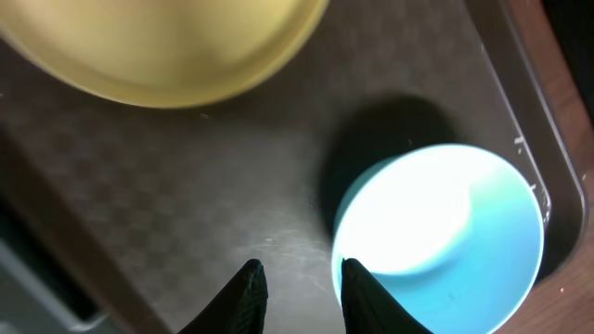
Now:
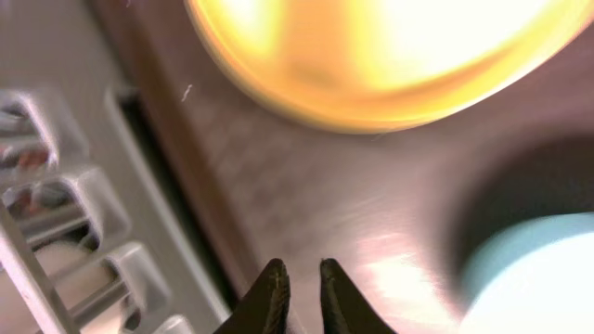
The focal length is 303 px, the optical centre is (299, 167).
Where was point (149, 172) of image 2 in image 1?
out of view
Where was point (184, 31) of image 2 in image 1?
out of view
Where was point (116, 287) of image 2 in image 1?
out of view
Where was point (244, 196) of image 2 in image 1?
[76, 197]
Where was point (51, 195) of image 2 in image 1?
out of view
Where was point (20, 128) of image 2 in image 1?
out of view
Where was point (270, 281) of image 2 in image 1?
on the gripper
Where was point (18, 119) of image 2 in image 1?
out of view
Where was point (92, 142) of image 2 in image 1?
out of view
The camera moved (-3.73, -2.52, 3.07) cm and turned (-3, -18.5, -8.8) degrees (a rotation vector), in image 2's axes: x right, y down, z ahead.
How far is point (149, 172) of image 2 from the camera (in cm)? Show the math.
Match in image 1: out of view, so can't triangulate
Estimated depth ≈ 15.7 cm
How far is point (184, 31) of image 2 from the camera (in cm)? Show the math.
Match in image 1: out of view, so can't triangulate
Estimated depth ≈ 17.0 cm
